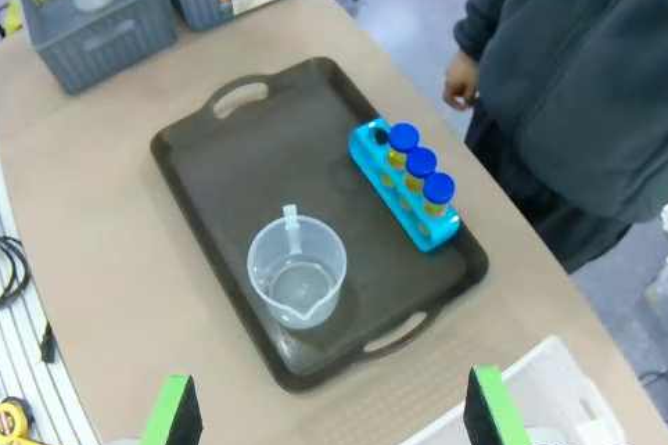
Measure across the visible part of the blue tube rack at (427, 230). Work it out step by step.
Actual span ≈ 17.5 cm
Edges: (359, 126), (445, 240)
Span in pixels = √((445 - 359)² + (240 - 126)²) = 143 px
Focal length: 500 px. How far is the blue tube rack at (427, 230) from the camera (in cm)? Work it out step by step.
Distance from the camera = focal length × actual span / span in pixels = 500 × 17.5 / 143 = 61.2 cm
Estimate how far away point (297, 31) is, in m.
0.75
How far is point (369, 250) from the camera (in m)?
0.61
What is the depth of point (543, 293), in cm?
59.4
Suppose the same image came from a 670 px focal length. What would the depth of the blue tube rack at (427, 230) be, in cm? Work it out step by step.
Distance from the camera = focal length × actual span / span in pixels = 670 × 17.5 / 143 = 82.0 cm
